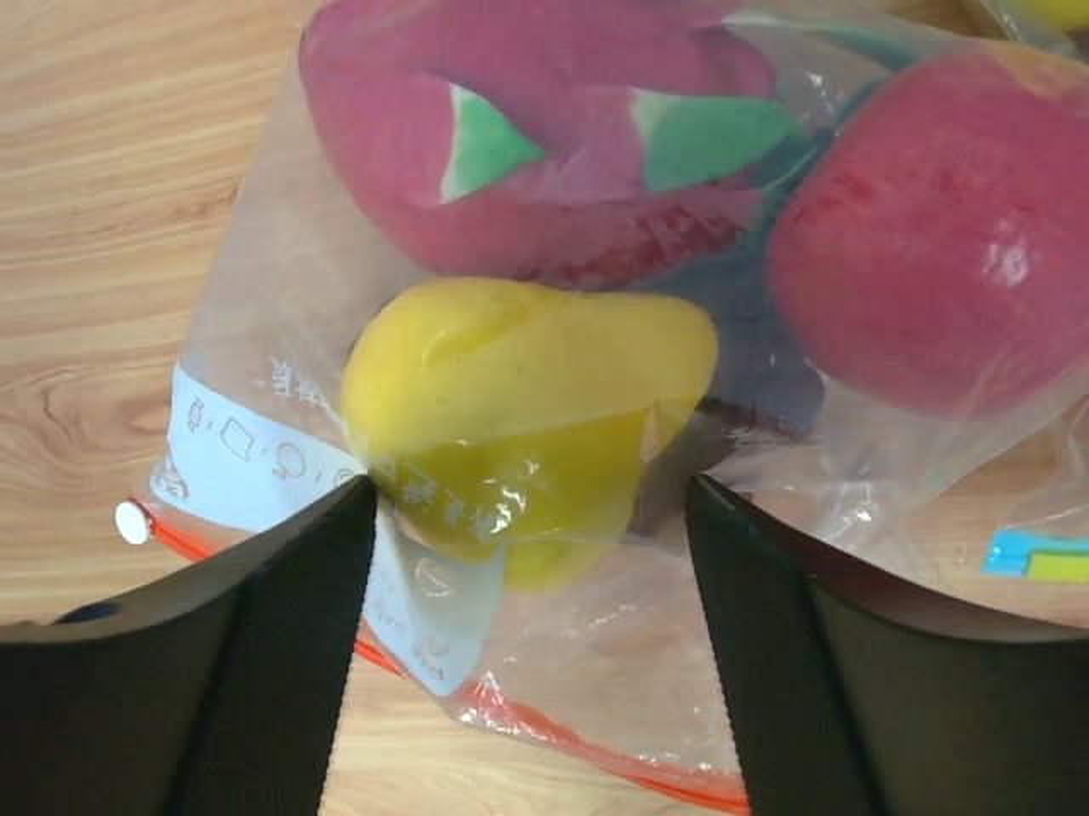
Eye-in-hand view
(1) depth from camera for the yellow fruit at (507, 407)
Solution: Roughly 13.4 centimeters.
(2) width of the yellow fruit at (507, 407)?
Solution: Something like 6.8 centimeters.
